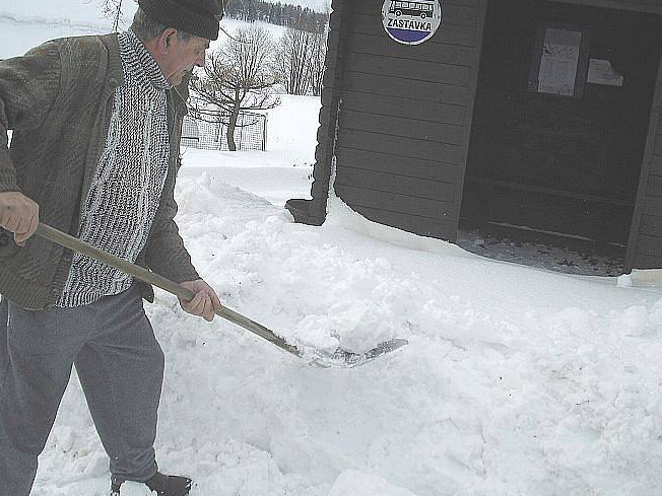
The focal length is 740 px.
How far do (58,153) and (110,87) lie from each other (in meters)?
0.29

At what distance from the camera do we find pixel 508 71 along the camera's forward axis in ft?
31.5

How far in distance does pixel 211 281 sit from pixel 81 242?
1832 millimetres

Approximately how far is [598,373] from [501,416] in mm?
523

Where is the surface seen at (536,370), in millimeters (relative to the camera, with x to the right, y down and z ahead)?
(1039, 621, 3774)

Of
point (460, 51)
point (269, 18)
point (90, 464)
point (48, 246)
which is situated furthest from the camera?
point (269, 18)

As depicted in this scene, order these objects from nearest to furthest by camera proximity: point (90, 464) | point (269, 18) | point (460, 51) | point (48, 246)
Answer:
1. point (48, 246)
2. point (90, 464)
3. point (460, 51)
4. point (269, 18)

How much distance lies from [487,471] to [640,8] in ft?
14.6

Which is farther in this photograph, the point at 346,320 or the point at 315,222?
the point at 315,222

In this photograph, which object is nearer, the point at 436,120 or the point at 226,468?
the point at 226,468

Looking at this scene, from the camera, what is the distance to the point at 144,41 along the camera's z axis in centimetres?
275

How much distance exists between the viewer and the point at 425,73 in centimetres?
668

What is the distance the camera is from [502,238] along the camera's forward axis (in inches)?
346

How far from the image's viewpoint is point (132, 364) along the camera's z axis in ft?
9.95

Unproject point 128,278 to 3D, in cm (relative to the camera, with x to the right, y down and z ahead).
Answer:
(-80, 12, 292)

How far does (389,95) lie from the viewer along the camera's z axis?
681 centimetres

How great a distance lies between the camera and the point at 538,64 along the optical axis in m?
9.41

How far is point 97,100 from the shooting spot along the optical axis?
2584mm

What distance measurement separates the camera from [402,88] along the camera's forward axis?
6.76 meters

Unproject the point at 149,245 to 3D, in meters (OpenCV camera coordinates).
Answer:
(-0.77, -0.01, 3.16)

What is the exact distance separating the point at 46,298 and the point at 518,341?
8.17ft

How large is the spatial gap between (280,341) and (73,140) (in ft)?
4.53
